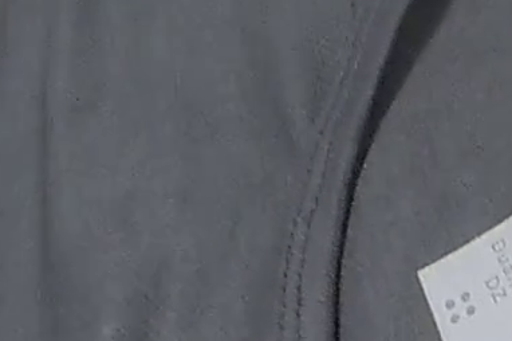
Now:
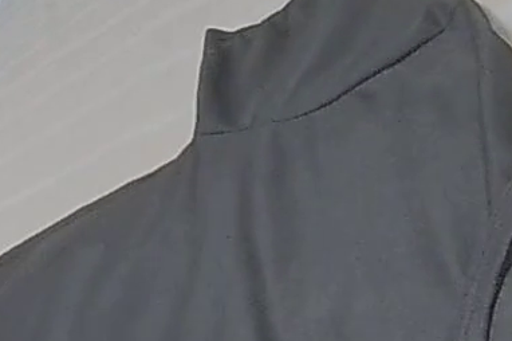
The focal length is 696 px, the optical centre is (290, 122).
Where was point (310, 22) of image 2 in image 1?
out of view
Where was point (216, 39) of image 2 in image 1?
out of view
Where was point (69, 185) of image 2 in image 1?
out of view
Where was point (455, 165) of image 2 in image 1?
out of view
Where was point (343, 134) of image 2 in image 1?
out of view
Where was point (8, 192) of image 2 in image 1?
out of view
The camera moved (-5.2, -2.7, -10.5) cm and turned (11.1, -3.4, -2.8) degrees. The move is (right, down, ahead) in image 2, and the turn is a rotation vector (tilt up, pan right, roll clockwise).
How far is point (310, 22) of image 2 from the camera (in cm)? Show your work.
In image 1: out of view, so can't triangulate
Depth by eye: about 45.5 cm
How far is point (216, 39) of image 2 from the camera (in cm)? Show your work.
In image 1: out of view, so can't triangulate
Depth by eye: about 47.8 cm
